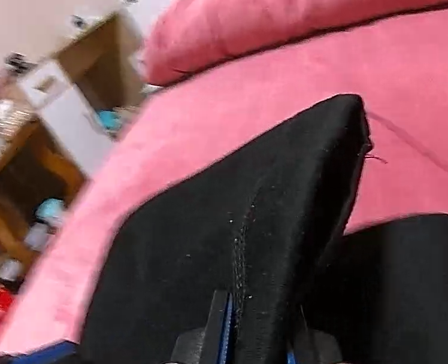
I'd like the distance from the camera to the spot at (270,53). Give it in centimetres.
72.6 centimetres.
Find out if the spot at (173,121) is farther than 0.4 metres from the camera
Yes.
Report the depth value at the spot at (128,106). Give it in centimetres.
230.0 centimetres.
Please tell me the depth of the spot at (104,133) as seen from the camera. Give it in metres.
1.862 metres.
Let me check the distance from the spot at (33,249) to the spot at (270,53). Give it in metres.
1.202 metres.
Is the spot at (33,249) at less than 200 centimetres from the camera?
Yes.
